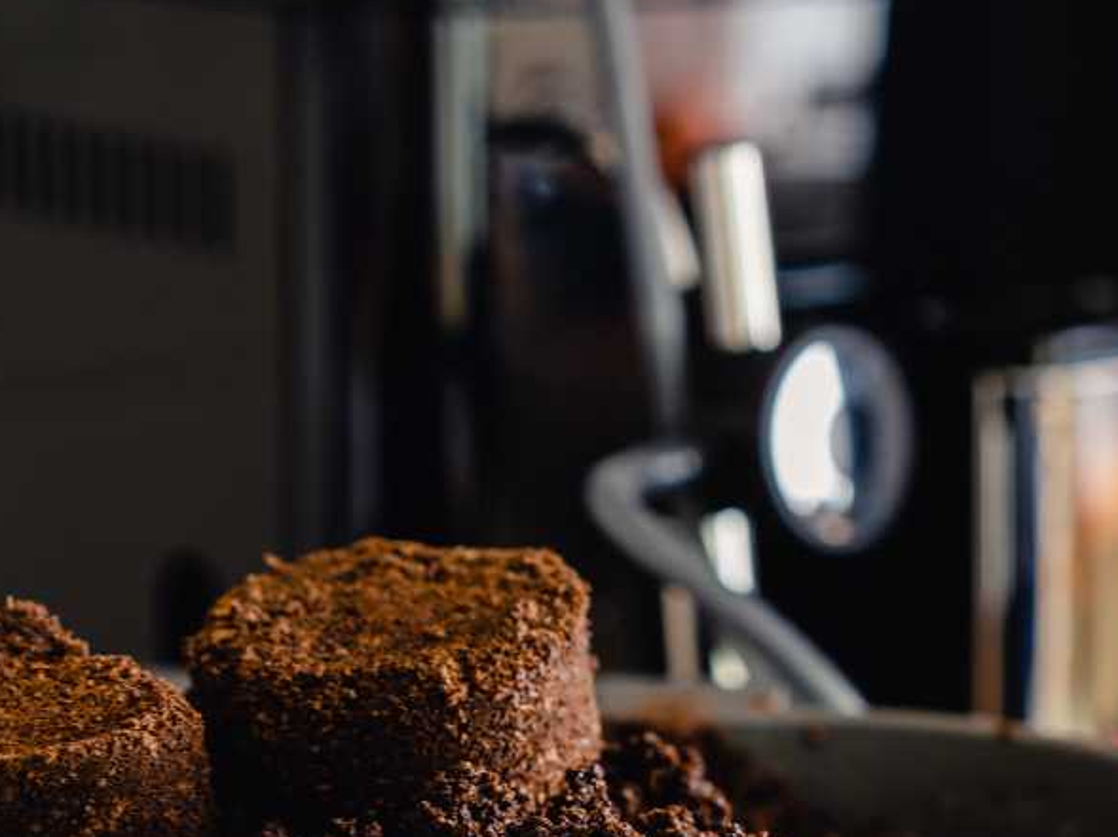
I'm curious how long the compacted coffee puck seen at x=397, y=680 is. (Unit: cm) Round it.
Best guess, 6 cm.
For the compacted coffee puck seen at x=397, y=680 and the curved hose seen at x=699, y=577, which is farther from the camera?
Looks like the curved hose.
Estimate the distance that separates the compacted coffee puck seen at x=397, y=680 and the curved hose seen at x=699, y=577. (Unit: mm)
Somewhere around 204 mm.
